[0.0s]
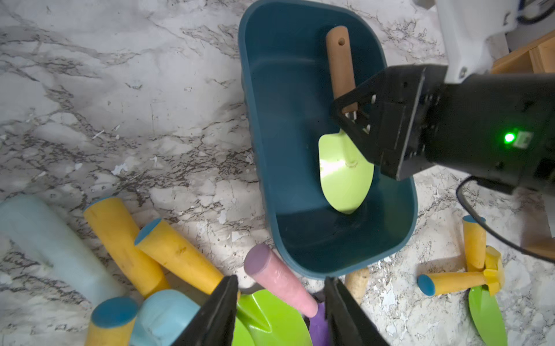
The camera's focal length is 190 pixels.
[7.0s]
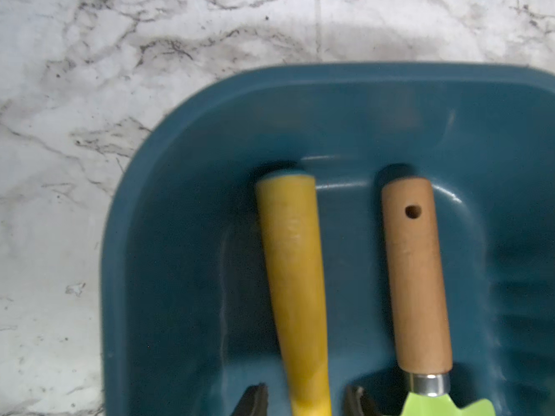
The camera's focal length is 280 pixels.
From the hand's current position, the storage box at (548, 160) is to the right.
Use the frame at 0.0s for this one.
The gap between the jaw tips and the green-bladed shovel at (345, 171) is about 15.8 cm.
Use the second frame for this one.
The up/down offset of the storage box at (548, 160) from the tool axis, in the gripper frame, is 6.7 cm up.
